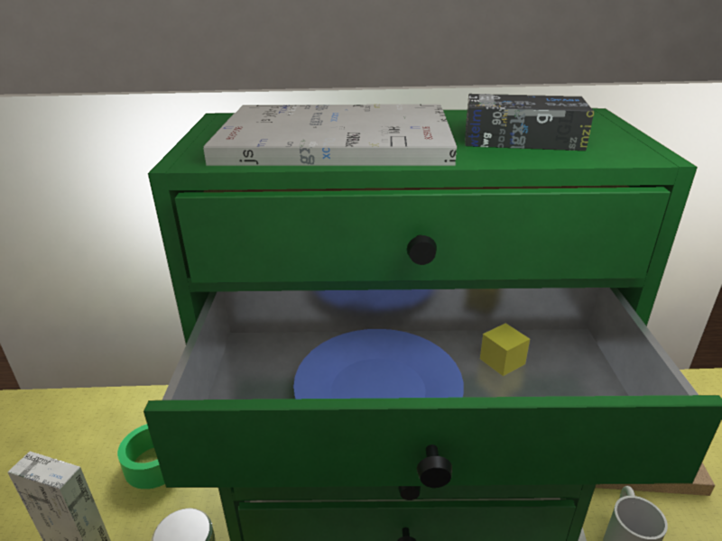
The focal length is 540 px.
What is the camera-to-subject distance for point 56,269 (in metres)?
1.147

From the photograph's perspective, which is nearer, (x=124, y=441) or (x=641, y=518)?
(x=641, y=518)

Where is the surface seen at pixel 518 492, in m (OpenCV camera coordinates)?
(0.205, 0.289, 0.699)

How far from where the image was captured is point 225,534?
806 mm

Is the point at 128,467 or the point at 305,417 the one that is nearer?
the point at 305,417

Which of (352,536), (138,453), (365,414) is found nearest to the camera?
(365,414)

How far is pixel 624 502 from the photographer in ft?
2.513

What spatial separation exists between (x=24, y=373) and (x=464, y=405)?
1.254 m

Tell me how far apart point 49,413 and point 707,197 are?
54.18 inches

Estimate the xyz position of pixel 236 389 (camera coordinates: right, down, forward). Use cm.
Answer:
(-13.0, 12.5, 56.1)

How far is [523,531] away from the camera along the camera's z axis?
0.741 meters

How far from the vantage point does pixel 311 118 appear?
1.894 ft

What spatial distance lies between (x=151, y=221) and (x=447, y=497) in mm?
778

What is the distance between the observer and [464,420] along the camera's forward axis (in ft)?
1.376

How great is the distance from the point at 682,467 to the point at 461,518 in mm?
352

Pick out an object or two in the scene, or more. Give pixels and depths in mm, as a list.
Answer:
- mug [635, 519]: 781 mm
- box [528, 122]: 523 mm
- cube [504, 349]: 559 mm
- book [334, 136]: 520 mm

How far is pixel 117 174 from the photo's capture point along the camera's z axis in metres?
1.045

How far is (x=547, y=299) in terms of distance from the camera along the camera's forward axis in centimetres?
62.2
